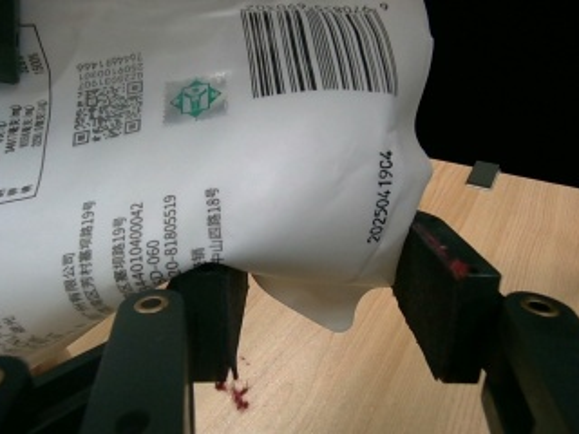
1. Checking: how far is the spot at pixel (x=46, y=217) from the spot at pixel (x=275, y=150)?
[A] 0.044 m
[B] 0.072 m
A
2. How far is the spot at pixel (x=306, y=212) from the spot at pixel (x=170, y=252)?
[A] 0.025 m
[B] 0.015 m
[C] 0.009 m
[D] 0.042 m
A
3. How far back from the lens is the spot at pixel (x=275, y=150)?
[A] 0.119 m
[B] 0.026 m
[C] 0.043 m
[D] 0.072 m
D
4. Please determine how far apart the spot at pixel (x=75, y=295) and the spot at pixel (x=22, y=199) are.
0.020 m
